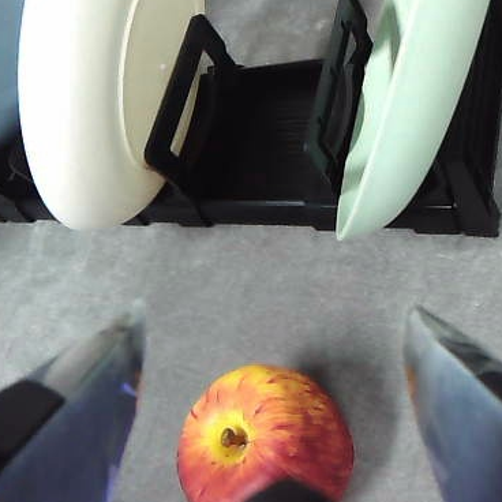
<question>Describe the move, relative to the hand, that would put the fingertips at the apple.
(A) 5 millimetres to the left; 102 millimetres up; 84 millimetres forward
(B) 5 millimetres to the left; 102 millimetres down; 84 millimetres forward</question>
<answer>(B) 5 millimetres to the left; 102 millimetres down; 84 millimetres forward</answer>
